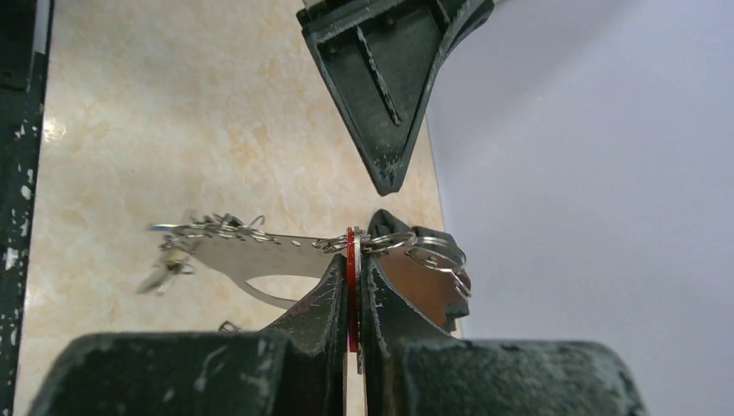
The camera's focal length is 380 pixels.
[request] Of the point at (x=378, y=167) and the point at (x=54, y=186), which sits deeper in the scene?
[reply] point at (x=54, y=186)
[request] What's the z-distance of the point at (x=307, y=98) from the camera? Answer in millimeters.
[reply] 633
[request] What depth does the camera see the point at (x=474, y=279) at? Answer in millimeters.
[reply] 818
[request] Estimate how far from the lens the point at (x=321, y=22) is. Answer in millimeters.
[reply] 165
